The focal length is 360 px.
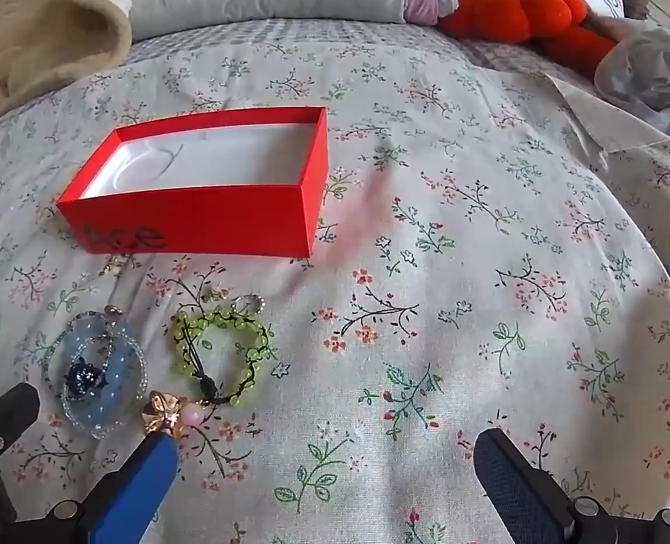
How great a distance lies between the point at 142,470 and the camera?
0.230 ft

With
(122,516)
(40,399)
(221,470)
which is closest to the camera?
(122,516)

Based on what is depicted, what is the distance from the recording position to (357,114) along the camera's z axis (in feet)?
1.194

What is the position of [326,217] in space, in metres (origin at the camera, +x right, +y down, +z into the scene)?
(-0.006, -0.038, 0.246)

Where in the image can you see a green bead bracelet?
(222, 352)

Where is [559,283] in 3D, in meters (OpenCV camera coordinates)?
(0.154, 0.002, 0.212)

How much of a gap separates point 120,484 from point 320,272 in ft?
0.539

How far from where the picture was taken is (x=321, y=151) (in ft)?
0.744

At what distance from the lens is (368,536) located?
121mm

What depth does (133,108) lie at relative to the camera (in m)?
0.397

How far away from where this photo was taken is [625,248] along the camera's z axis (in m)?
0.232

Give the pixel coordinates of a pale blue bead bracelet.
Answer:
(103, 372)

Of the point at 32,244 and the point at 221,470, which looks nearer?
the point at 221,470

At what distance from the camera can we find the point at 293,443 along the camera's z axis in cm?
14.9

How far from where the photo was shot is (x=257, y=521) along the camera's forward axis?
0.402ft

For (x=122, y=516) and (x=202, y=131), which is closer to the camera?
(x=122, y=516)

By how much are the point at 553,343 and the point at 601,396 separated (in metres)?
0.047

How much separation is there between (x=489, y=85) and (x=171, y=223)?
0.436 metres

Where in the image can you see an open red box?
(204, 217)
